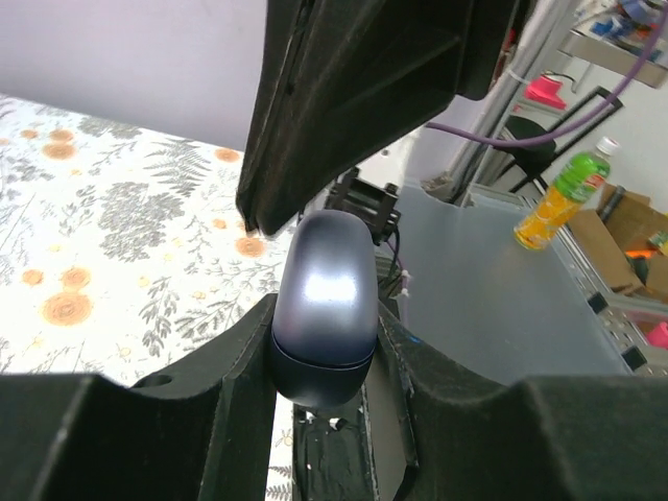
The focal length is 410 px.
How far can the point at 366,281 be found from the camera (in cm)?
11.6

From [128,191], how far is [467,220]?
0.576m

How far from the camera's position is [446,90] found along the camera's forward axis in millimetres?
135

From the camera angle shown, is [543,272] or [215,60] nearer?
[215,60]

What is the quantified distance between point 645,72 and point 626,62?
0.057 metres

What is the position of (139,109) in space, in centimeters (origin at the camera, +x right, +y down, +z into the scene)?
(-31.7, -24.7, 69.0)

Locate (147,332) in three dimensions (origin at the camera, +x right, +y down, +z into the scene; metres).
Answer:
(-0.181, 0.080, 0.415)

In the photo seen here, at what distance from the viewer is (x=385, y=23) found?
4.17 inches

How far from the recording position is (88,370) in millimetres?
371

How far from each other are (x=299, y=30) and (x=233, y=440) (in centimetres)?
9.2

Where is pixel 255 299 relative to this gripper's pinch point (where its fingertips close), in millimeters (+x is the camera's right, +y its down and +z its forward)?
(-82, 35, 337)

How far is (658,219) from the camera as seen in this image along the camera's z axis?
178.8 cm

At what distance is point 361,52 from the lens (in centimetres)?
10.1

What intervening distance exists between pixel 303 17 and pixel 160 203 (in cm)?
50.7

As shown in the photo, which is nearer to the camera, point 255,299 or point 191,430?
point 191,430

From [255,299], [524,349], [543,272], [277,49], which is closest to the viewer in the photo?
[277,49]

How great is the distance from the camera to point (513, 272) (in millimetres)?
690

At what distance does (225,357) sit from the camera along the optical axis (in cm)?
8.7

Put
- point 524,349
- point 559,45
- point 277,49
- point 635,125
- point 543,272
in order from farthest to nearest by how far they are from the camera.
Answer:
point 635,125 > point 543,272 > point 559,45 > point 524,349 > point 277,49

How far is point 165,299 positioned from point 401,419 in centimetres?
42.3

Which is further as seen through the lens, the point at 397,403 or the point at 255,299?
the point at 255,299

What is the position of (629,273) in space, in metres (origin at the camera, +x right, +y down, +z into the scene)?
(1.258, 0.082, 1.674)

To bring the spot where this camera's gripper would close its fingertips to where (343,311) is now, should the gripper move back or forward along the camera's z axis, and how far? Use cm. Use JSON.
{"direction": "back", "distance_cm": 4.7}

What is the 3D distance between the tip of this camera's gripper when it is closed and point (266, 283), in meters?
0.368

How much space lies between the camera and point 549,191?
27.82 inches

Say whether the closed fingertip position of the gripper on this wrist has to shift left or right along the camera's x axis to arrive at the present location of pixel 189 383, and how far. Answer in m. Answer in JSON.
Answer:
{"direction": "left", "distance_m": 0.022}

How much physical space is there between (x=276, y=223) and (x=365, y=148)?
0.129 feet
